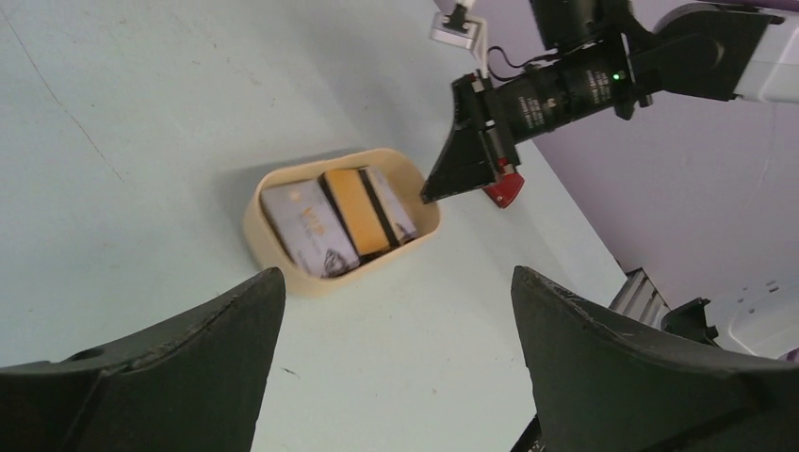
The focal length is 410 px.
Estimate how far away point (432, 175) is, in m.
0.396
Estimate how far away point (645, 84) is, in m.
0.313
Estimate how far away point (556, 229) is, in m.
0.635
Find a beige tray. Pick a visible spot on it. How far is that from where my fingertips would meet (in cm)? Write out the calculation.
Where the fingertips would meet: pixel (397, 276), depth ≈ 14.9 cm
Beige tray: pixel (406, 179), depth ≈ 43.1 cm
Ahead = object depth − fingertip depth = 43.1 − 14.9 = 28.2 cm
Right of the fingertips ≈ 0.7 cm
Down from the fingertips ≈ -6.9 cm
Distance = √(ahead² + right² + down²) = √(28.2² + 0.7² + (-6.9)²) = 29.0 cm
